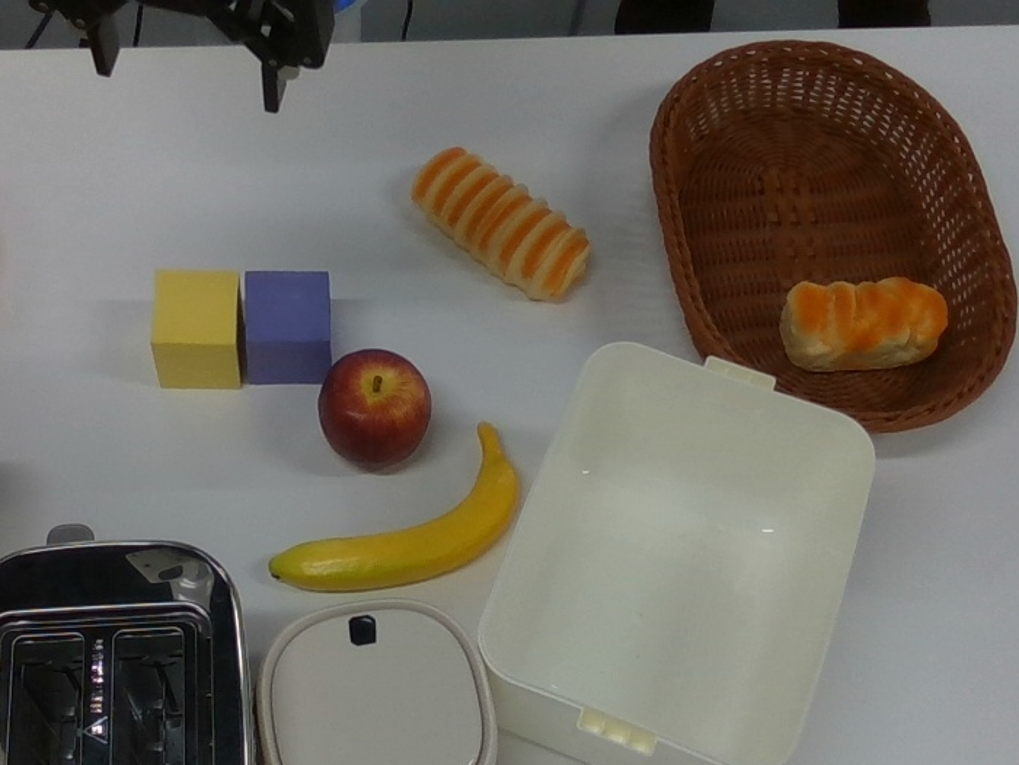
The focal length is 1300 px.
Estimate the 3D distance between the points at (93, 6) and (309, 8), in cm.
11.5
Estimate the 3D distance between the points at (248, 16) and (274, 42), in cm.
1.8
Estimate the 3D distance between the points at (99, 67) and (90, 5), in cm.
4.9
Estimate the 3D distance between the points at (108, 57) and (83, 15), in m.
0.041
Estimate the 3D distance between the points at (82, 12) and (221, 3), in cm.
8.1
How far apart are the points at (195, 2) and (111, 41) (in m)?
0.095
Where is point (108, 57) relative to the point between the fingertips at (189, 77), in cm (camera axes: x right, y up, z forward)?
-4.3, 0.9, -0.5
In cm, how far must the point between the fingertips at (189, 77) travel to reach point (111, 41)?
4.5
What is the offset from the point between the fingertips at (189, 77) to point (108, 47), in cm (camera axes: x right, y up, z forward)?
-4.2, 1.3, -0.9
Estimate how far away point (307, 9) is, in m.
0.608
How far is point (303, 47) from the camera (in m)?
0.633
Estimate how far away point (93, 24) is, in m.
0.661
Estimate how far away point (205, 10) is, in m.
0.619
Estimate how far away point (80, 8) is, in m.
0.645
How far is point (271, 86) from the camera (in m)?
0.668
